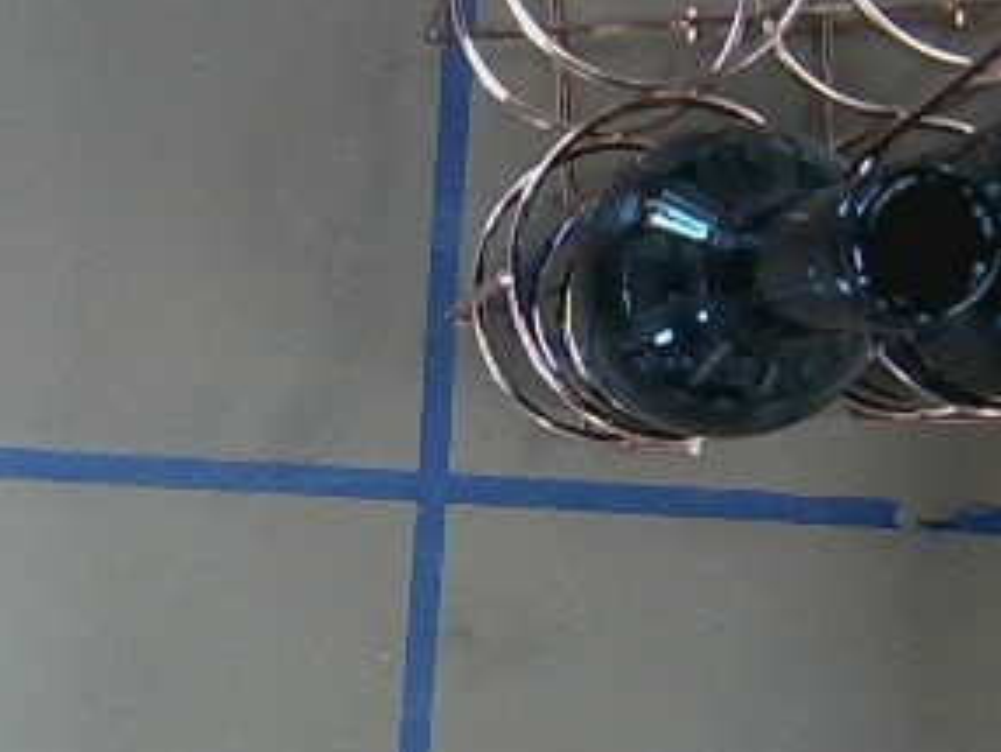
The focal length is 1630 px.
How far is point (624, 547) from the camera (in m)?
0.54
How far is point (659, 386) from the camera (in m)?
0.36
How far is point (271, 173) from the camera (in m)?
0.52
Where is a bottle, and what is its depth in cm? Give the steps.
Location: (729, 292)
Opposite edges: (773, 131), (773, 428)
Size in the image = 428 − 131 = 297 px
Real size ≈ 6.4 cm
Distance = focal length × real size ÷ size in the image = 1630 × 6.4 ÷ 297 = 35.1 cm
